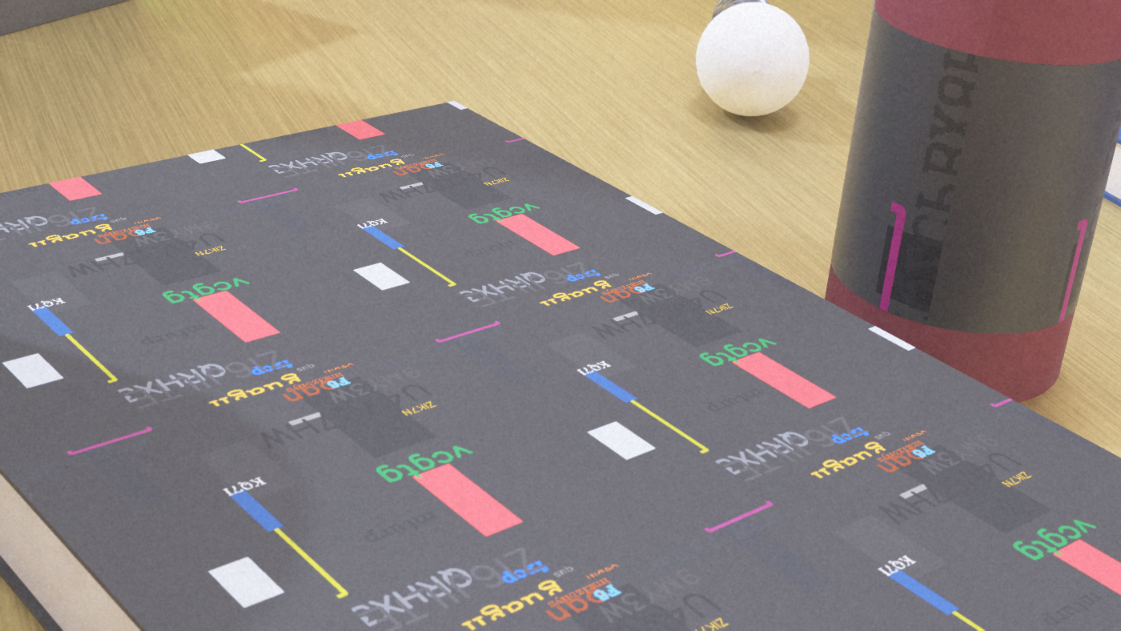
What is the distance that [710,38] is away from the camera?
0.420 metres

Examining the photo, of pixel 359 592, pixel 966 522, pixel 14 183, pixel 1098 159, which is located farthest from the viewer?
pixel 14 183

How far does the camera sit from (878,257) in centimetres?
30.3

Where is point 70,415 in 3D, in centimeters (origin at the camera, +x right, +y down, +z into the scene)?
(-7.0, 1.4, 24.2)

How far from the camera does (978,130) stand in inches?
11.15

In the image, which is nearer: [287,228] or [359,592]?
[359,592]

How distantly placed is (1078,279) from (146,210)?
0.169 metres

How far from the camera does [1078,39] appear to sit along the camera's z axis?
0.276 m

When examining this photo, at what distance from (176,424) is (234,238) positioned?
6.3 cm

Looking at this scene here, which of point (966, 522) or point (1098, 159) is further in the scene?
point (1098, 159)

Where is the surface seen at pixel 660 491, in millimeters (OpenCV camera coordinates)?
(14, 25, 237)

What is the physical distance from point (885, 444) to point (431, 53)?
0.779ft

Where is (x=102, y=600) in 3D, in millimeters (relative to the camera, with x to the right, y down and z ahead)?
(-58, 36, 215)

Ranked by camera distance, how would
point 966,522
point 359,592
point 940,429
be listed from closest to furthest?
point 359,592, point 966,522, point 940,429

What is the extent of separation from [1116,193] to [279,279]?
21.4 cm

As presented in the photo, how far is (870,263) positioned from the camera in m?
0.304

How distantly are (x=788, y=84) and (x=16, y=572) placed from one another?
242 millimetres

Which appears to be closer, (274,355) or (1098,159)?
(274,355)

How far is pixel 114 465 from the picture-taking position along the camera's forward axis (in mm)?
232

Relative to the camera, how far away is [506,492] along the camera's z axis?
23.3cm

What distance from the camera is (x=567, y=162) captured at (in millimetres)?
341

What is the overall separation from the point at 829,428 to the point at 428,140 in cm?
12.5

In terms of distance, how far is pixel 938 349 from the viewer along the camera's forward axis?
0.302 metres
